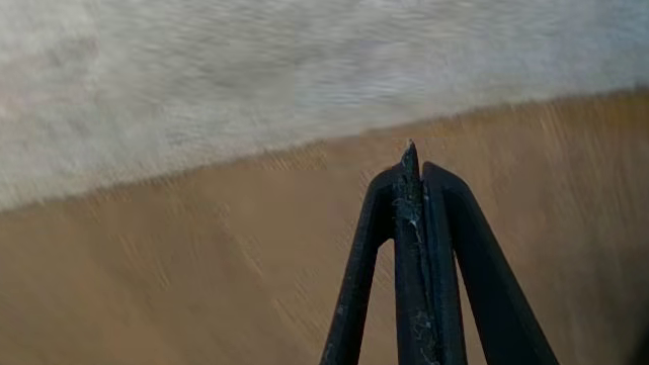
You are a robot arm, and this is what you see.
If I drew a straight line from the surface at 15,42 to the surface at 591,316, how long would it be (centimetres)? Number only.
50.7

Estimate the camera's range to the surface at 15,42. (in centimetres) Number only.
45.1

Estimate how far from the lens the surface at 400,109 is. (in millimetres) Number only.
442

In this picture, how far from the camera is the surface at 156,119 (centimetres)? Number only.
47.7

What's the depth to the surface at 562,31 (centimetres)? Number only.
38.8

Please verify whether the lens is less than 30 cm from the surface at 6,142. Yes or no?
no

